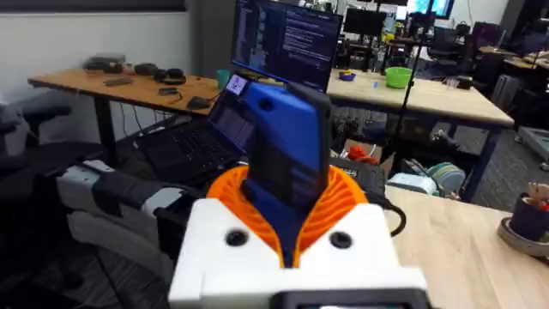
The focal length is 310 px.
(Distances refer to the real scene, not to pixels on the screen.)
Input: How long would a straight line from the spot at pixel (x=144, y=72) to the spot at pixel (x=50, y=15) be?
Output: 67.4 centimeters
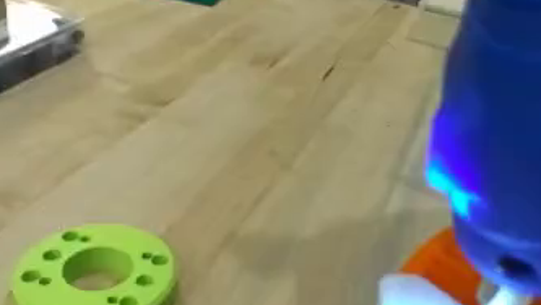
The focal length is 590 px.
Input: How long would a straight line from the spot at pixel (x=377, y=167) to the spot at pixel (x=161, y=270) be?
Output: 23.3 centimeters
